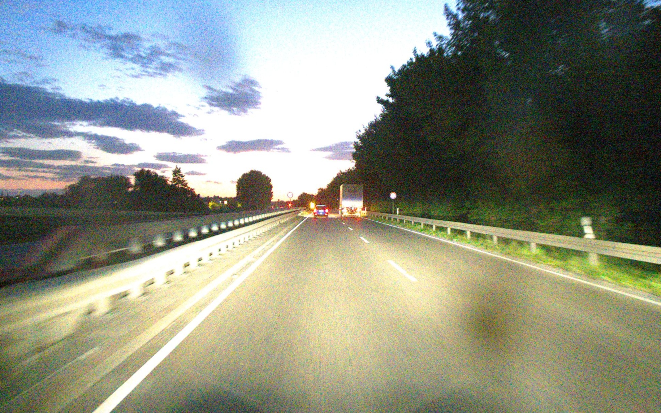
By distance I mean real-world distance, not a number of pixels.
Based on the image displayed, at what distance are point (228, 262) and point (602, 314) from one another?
28.3ft

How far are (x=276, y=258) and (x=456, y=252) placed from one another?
20.9 ft

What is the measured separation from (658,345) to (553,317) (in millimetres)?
1771

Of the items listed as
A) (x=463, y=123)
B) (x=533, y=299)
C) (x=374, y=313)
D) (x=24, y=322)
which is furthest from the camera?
(x=463, y=123)

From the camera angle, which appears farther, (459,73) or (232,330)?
(459,73)

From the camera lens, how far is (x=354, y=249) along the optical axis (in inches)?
824

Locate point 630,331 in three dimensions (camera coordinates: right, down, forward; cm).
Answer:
(383, 152, 743)

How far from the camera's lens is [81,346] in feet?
18.8

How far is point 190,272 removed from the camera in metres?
12.1

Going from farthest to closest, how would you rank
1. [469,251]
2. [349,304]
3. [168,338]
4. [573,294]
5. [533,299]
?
[469,251] → [573,294] → [533,299] → [349,304] → [168,338]

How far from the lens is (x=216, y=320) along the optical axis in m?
7.86

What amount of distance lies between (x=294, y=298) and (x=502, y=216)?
23084mm

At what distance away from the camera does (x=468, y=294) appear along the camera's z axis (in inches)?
407

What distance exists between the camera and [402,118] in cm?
4555

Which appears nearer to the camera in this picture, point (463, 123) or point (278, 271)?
point (278, 271)

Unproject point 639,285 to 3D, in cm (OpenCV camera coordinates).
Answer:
(594, 145, 1116)

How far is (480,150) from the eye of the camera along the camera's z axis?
88.9 ft

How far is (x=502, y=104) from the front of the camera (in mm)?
19874

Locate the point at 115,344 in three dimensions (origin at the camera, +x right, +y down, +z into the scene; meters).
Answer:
(-2.17, 1.33, 5.93)

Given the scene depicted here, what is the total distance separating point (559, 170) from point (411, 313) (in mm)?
13957

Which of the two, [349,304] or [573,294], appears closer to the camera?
[349,304]

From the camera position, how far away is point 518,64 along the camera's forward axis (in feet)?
62.7

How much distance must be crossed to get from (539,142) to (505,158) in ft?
5.59
